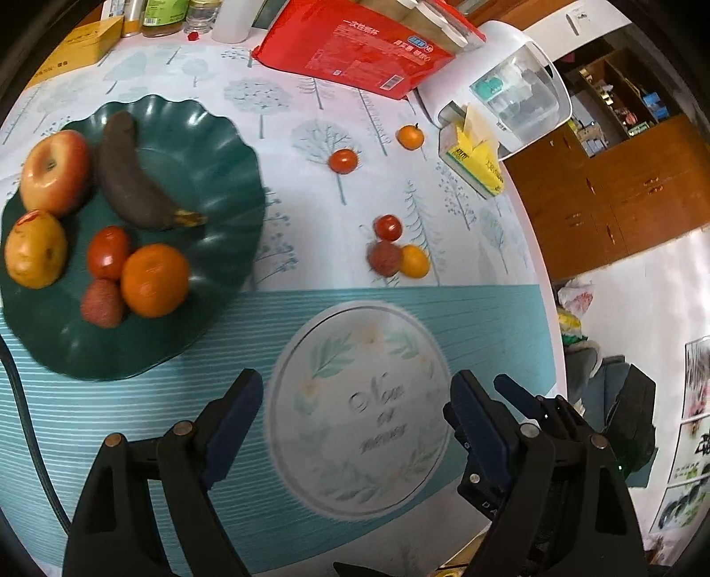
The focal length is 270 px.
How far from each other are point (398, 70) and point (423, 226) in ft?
0.890

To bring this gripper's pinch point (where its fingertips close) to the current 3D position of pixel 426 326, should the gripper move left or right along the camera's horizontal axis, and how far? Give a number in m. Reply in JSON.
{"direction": "right", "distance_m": 0.078}

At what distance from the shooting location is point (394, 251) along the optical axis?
24.3 centimetres

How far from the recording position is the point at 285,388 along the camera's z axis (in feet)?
0.621

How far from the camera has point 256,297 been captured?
0.196 metres

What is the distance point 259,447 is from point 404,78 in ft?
1.725

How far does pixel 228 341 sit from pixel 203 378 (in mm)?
33

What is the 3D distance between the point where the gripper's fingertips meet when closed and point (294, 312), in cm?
9.4

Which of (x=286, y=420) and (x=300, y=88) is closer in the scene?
(x=286, y=420)

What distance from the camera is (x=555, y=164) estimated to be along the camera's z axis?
1317 millimetres

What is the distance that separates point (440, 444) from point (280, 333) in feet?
0.672

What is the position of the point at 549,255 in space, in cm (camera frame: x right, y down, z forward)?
(136.8, -31.8, 152.7)

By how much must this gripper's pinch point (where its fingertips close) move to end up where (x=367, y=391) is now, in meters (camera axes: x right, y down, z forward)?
(0.012, 0.043, 0.095)

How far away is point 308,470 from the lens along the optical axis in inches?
7.07

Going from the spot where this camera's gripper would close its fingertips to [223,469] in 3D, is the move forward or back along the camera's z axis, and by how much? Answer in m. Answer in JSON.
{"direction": "back", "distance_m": 0.063}

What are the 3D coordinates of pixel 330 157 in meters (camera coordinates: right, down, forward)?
(-0.024, -0.149, 0.256)

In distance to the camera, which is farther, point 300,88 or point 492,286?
point 492,286

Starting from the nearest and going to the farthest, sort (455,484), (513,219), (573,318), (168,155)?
1. (168,155)
2. (455,484)
3. (513,219)
4. (573,318)

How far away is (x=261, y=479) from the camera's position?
159 millimetres

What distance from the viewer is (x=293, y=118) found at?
26.0cm

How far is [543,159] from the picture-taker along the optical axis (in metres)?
1.378

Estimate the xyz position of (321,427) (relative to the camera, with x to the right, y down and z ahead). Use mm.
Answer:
(-25, 98, 195)

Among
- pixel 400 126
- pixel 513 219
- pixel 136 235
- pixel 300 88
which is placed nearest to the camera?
pixel 136 235

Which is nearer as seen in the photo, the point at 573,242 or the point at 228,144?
the point at 228,144

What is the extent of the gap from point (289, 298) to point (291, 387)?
6.9cm

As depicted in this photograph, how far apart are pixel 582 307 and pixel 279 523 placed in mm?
2059

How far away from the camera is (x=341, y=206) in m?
0.262
